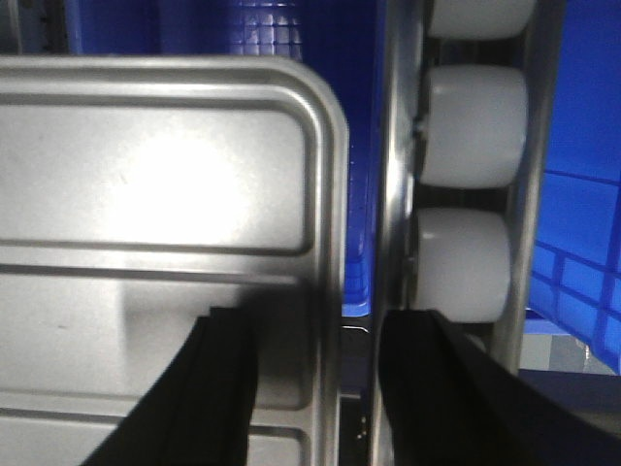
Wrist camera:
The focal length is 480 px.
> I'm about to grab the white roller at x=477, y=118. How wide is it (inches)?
About 0.9 inches
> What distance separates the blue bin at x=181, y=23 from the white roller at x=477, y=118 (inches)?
About 22.8 inches
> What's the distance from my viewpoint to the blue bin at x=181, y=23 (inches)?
About 24.1 inches
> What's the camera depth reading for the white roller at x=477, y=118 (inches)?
About 4.6 inches
